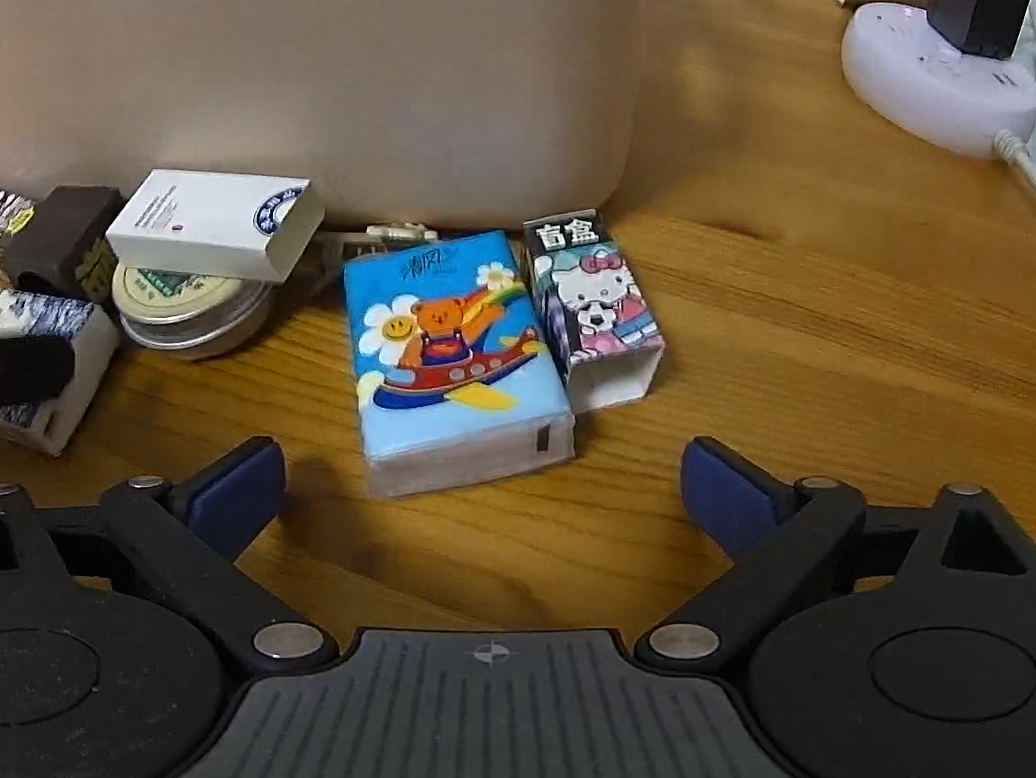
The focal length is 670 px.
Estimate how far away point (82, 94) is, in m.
0.17
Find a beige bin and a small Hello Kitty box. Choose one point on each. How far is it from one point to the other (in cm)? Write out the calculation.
Beige bin: pixel (399, 9), depth ≈ 15.0 cm
Small Hello Kitty box: pixel (593, 313), depth ≈ 16.4 cm
Difference in the image plane ≈ 8.7 cm
Depth difference = 16.4 − 15.0 = 1.4 cm
Total distance = √(difference in the image plane² + depth difference²) = √(8.7² + 1.4²) = 8.8 cm
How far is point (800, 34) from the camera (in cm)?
33.7
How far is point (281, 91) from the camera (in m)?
0.17
